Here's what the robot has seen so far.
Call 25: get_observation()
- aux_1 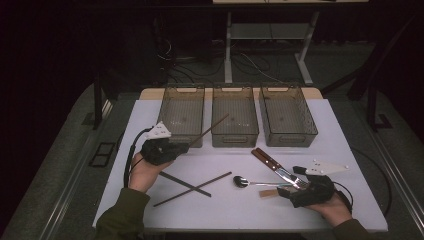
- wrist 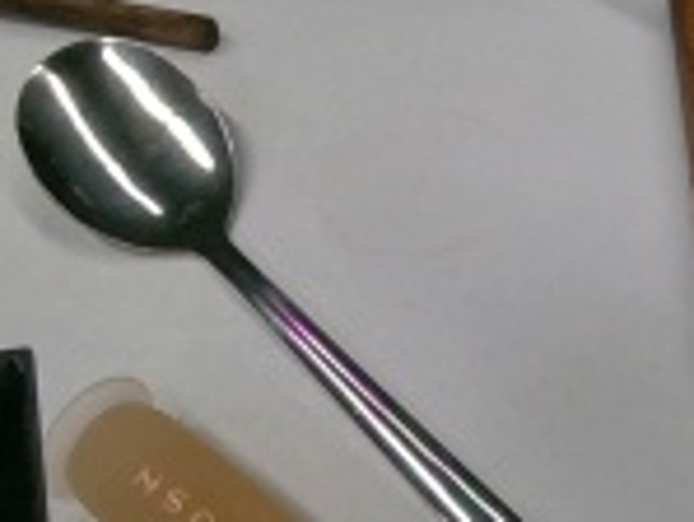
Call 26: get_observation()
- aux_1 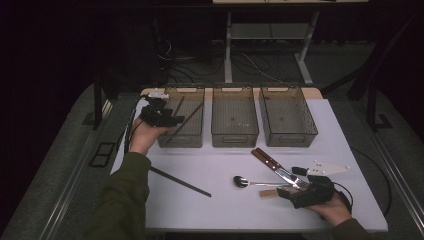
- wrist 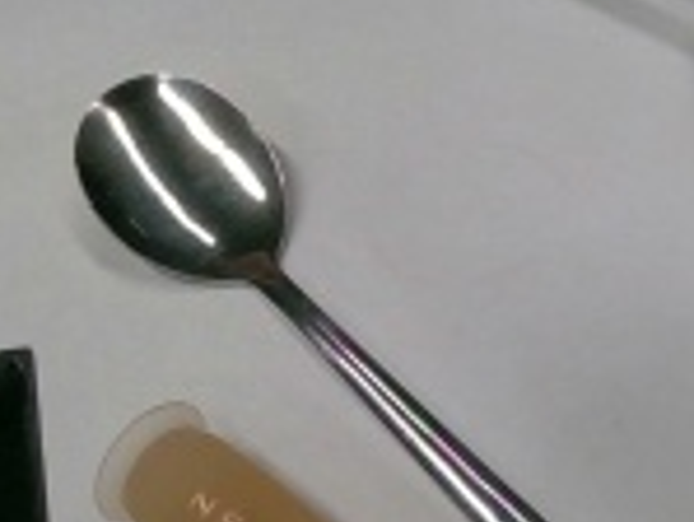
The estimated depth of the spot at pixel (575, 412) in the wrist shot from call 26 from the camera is 15.7 centimeters.
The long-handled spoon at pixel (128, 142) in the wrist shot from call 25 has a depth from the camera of 19.3 centimeters.
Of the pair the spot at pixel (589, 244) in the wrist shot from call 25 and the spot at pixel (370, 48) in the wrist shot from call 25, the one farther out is the spot at pixel (370, 48) in the wrist shot from call 25.
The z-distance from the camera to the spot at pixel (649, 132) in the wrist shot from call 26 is 19.8 centimeters.
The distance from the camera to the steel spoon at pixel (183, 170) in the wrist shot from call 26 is 19.8 centimeters.
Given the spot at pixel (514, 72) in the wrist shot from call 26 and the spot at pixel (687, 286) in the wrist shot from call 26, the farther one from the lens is the spot at pixel (514, 72) in the wrist shot from call 26.
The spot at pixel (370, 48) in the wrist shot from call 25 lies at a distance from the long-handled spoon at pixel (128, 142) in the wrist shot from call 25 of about 5.9 centimeters.
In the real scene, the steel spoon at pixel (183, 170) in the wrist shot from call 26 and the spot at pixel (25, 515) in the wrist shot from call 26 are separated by 12.1 centimeters, point to point.
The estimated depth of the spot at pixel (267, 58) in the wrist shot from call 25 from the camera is 22.7 centimeters.
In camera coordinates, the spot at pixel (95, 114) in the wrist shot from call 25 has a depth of 19.5 centimeters.
